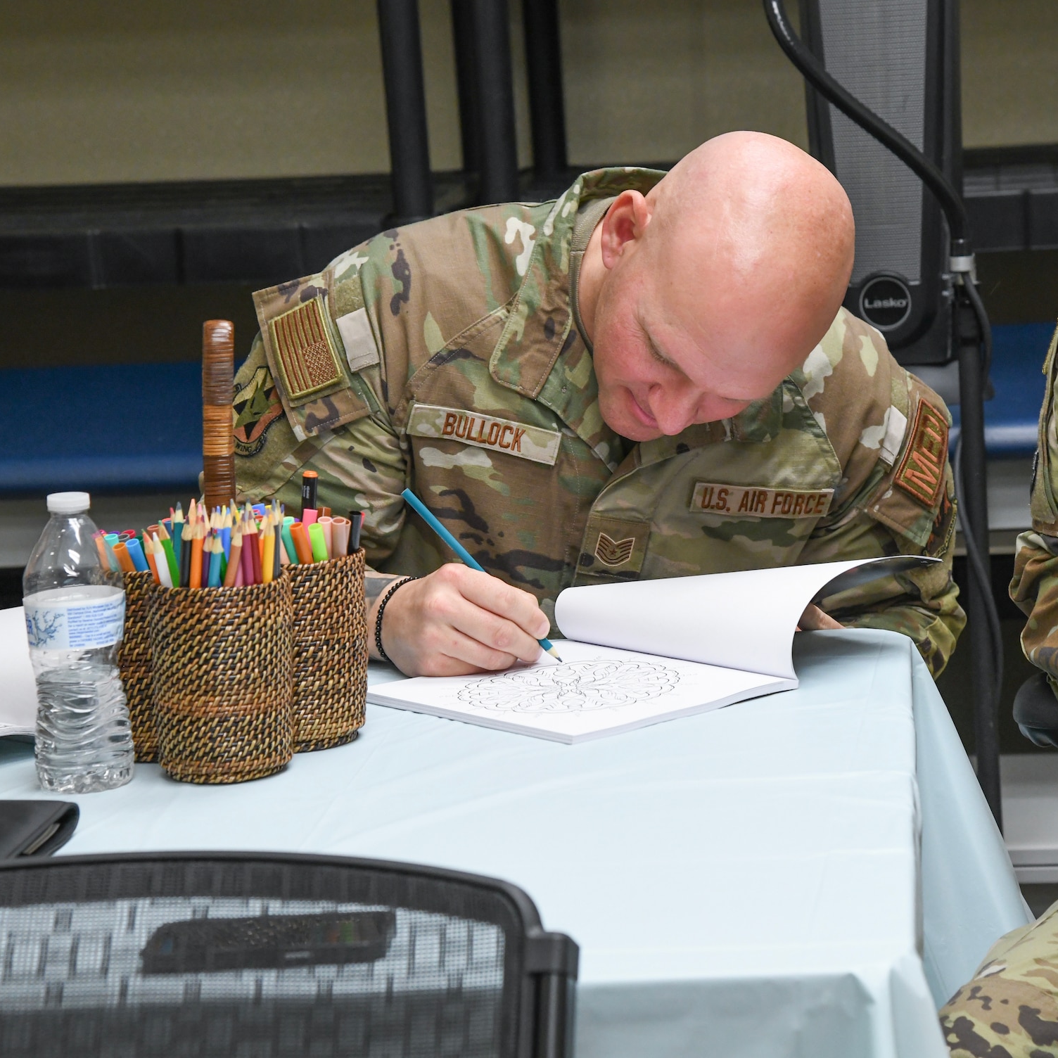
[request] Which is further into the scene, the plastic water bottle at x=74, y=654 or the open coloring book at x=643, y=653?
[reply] The open coloring book is further.
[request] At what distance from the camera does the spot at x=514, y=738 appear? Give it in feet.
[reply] The depth is 5.1 ft.
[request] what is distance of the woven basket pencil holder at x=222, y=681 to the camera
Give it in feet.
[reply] Approximately 4.7 ft.
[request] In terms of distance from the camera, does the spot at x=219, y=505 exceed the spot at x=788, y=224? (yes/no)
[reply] No.
